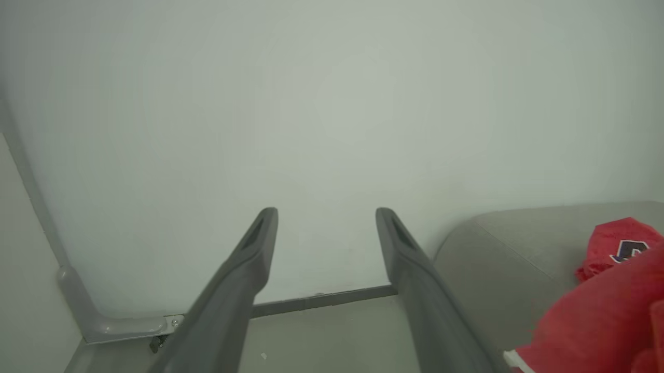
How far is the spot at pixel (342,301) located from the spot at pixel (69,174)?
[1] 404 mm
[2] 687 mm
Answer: [2] 687 mm
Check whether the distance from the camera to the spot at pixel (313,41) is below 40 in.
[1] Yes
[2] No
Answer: [1] Yes
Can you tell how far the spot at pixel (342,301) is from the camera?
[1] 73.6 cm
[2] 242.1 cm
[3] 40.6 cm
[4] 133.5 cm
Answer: [1] 73.6 cm
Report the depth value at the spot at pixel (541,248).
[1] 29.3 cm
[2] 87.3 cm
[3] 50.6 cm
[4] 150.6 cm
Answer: [3] 50.6 cm
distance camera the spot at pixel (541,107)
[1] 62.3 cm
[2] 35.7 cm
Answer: [1] 62.3 cm
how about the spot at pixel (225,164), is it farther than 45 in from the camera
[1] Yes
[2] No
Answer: [2] No
